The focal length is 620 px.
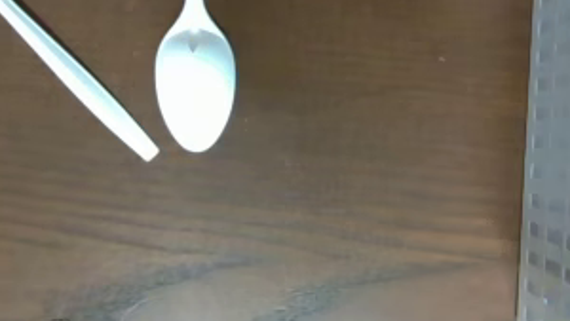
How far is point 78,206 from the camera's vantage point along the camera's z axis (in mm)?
293

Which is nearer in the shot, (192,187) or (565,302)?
(565,302)

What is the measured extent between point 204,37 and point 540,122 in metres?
0.16

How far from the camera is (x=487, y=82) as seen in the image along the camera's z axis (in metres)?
0.30

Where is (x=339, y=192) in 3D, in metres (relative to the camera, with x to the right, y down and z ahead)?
(0.026, 0.015, 0.299)

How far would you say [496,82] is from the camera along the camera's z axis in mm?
300

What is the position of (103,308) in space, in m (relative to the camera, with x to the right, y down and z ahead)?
(-0.086, 0.070, 0.296)

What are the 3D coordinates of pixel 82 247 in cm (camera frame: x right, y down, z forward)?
(-9.6, 4.1, 29.4)

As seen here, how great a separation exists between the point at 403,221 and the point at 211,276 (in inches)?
3.79

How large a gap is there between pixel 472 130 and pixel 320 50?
0.08 m

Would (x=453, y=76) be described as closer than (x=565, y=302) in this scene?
No

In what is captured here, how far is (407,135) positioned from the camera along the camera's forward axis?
0.30 meters

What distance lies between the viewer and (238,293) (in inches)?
11.75

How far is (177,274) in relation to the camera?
297mm

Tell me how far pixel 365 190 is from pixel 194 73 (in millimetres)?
99

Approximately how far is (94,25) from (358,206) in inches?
5.99

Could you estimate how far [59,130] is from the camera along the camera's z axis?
0.29 m

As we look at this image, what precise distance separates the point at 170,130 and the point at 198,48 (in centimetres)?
4.1

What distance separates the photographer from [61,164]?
29.2 centimetres

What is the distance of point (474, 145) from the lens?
30.1 centimetres

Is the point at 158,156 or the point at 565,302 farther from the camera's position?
the point at 158,156
